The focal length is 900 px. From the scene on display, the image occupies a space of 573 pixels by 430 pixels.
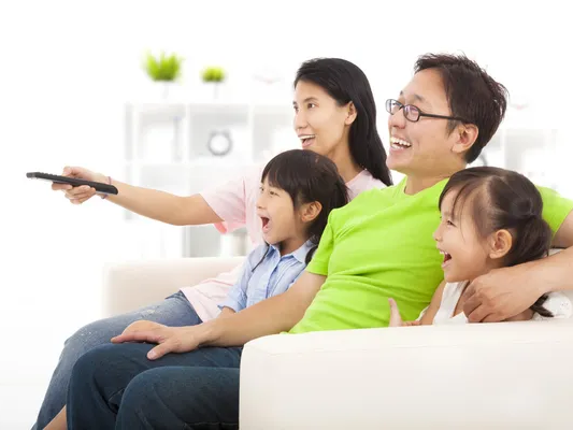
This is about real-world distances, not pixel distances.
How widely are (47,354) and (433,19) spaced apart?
297 centimetres

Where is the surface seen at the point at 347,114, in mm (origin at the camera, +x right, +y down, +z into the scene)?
(162, -265, 2382)

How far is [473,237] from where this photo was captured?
1.61 metres

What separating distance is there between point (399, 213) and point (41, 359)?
336 centimetres

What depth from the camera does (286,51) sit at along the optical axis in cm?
534

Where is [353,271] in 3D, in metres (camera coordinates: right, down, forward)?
(0.13, 0.11, 1.78)

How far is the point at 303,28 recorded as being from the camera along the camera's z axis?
5379mm

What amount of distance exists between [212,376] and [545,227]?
0.65 metres

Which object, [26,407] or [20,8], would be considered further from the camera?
[20,8]

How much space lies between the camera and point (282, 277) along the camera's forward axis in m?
2.03

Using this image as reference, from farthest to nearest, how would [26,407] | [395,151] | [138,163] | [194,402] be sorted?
[138,163] → [26,407] → [395,151] → [194,402]

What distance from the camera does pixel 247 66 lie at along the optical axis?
5325mm

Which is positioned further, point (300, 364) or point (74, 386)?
point (74, 386)

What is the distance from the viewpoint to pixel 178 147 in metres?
4.96

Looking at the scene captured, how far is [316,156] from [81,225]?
338cm

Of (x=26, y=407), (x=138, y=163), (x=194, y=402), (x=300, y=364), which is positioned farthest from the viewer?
(x=138, y=163)

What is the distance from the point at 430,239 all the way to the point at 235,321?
1.42 feet

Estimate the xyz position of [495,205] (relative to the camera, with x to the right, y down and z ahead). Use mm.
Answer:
(370, -16, 1599)

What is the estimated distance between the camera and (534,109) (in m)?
5.49

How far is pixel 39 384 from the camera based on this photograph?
4171 millimetres

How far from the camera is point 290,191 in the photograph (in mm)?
2061

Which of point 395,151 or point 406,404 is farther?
point 395,151

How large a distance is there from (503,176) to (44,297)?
4.04m
